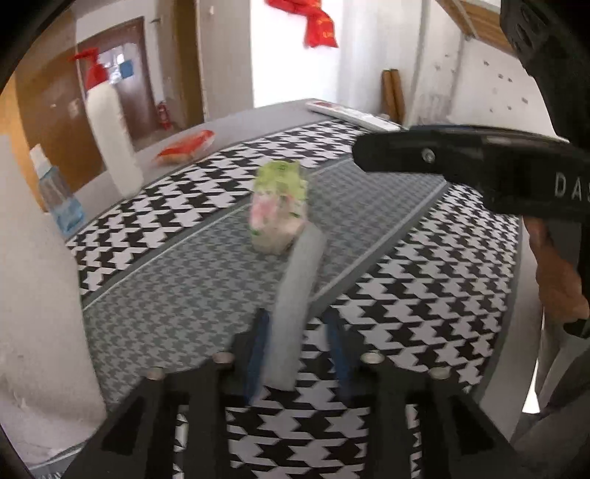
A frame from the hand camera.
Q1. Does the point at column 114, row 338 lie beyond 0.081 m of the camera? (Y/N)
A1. Y

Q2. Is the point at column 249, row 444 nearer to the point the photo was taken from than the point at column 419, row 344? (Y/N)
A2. Y

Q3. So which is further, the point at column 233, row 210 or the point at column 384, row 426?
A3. point at column 233, row 210

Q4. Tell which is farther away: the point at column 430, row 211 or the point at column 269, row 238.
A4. point at column 430, row 211

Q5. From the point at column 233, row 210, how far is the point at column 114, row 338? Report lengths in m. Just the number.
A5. 0.137

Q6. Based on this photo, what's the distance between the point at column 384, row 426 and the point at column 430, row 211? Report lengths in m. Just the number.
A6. 0.199

